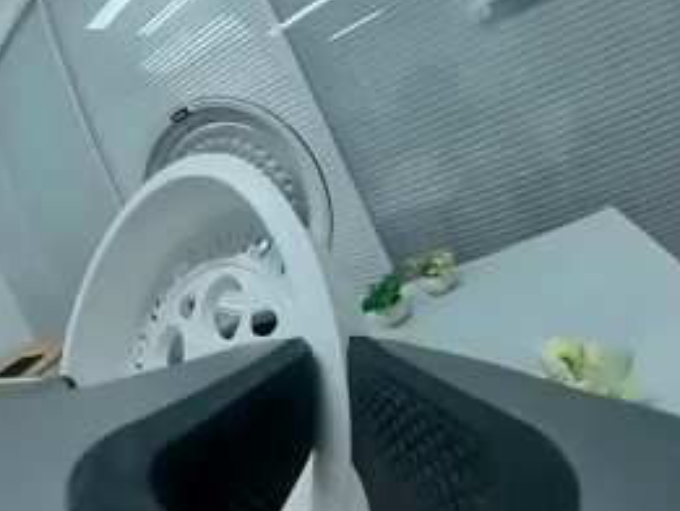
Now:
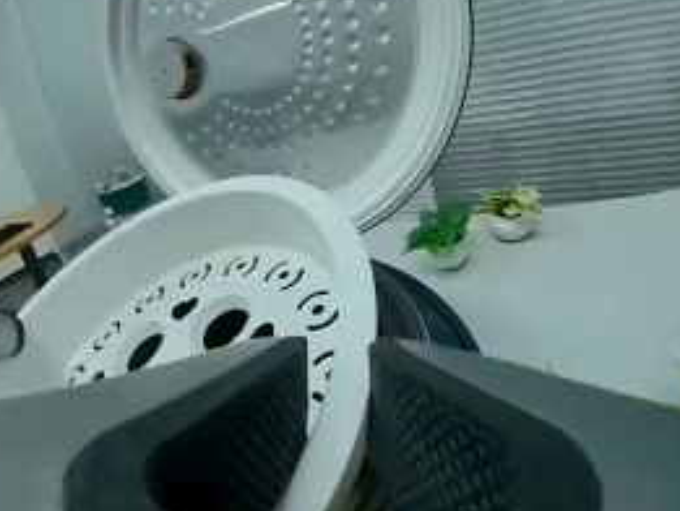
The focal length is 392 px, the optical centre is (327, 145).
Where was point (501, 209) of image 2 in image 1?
[426, 272]
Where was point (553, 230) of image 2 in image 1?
[470, 280]
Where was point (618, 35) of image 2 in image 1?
[503, 115]
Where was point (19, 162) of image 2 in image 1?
[14, 298]
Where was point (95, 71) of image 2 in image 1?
[84, 207]
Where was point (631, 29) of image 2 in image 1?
[512, 109]
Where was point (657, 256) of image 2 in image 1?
[539, 281]
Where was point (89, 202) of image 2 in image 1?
hidden
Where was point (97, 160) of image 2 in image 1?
hidden
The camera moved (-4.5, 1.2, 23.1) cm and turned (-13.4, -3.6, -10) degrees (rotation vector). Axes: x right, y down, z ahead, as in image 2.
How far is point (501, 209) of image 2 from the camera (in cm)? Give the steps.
Same point in image 1: (426, 272)
Lens distortion: too large to triangulate
Estimated depth: about 54.3 cm
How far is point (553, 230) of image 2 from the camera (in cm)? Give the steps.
Same point in image 1: (470, 280)
Lens distortion: too large to triangulate
Estimated depth: about 53.7 cm
